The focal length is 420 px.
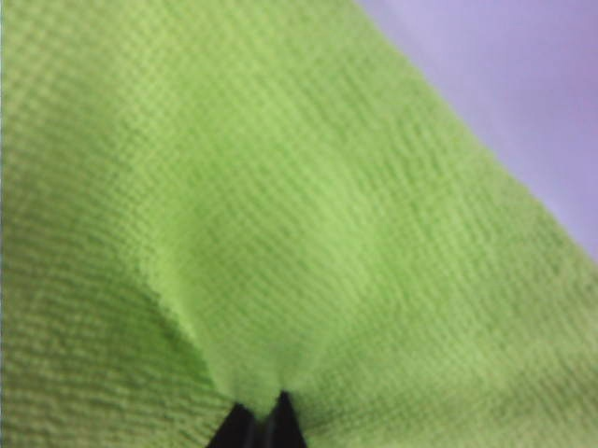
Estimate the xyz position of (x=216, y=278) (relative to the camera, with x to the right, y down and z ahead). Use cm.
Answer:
(-1.9, 1.1, 8.9)

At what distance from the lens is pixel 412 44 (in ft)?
0.27

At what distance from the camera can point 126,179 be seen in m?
0.08

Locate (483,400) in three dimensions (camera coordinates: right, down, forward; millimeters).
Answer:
(40, 40, 97)

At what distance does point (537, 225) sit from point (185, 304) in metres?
0.08

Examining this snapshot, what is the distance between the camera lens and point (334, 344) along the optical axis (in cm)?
9.3

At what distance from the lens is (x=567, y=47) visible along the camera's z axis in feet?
0.27

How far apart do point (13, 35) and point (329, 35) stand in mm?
54

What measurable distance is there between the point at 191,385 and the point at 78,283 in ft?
0.10

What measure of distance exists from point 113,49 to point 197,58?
14 mm

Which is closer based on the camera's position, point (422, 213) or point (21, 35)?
point (21, 35)

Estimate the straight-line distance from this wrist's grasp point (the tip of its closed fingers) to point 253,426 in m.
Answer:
0.01

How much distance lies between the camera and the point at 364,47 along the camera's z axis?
8.1 cm

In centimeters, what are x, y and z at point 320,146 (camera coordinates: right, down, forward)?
(0.3, -1.6, 8.6)

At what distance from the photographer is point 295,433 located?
0.262 feet

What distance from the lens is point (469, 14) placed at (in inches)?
3.12

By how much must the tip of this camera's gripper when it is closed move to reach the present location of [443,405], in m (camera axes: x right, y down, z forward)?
(0.040, 0.003, 0.001)

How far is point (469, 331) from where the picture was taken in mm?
96

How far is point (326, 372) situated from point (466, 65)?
0.07 meters

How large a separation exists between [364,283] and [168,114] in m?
0.05

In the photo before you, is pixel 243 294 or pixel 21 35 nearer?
pixel 21 35

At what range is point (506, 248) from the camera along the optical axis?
94 millimetres

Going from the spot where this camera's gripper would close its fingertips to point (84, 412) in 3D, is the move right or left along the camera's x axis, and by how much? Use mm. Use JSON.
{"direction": "left", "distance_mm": 36}
